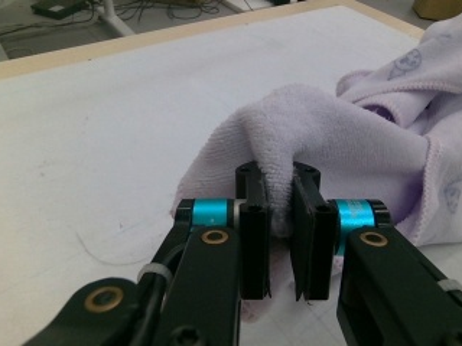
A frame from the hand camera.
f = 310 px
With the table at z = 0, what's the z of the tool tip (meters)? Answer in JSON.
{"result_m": 0.079}

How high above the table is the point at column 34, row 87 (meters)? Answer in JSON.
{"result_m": 0.000}

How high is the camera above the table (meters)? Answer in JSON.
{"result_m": 0.166}

